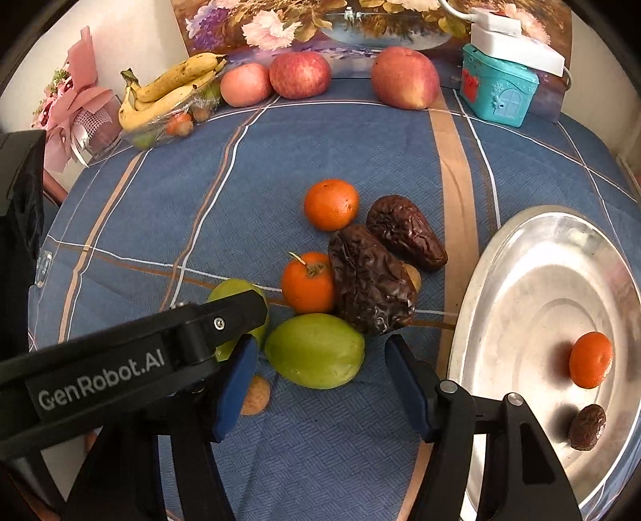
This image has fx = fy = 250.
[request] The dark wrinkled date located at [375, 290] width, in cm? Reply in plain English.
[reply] In reality, the dark wrinkled date located at [375, 290] is 3.4 centimetres wide.
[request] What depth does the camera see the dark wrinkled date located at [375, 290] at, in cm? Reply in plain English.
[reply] The range from the camera to the dark wrinkled date located at [375, 290] is 10.3 centimetres.
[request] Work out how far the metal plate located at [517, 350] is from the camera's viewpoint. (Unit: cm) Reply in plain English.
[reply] The range from the camera to the metal plate located at [517, 350] is 11.3 centimetres.
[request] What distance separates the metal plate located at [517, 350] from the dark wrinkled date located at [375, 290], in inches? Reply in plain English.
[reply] The segment joining the metal plate located at [517, 350] and the dark wrinkled date located at [375, 290] has a length of 4.3 inches.
